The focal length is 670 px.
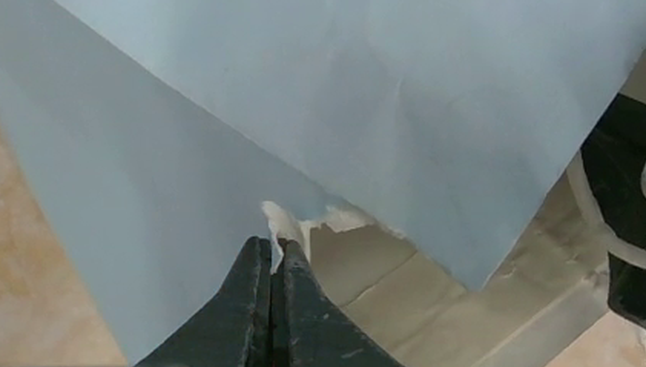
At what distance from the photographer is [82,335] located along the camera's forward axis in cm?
31.7

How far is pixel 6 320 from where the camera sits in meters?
0.304

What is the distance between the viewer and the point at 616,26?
0.119 meters

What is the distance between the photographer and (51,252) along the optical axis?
31.7 centimetres

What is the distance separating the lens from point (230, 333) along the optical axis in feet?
0.299

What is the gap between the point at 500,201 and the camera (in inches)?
4.57

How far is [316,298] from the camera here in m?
0.108

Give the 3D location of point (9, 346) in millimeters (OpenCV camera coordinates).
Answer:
(-148, 77, 303)

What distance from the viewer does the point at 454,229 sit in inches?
4.61

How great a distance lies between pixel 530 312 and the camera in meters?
0.242

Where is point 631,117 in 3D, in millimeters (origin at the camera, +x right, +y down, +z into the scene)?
(89, -19, 199)

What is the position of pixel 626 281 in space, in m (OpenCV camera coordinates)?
(0.071, 0.023, 0.162)
